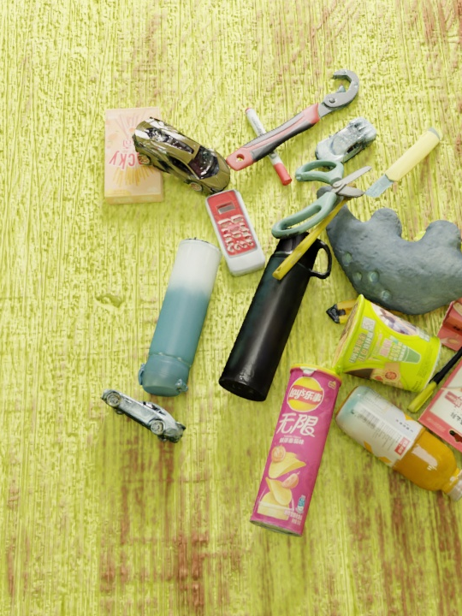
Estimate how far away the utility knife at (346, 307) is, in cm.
111.4
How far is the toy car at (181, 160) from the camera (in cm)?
117.0
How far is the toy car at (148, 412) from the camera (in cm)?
103.3
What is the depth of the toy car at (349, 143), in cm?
120.4
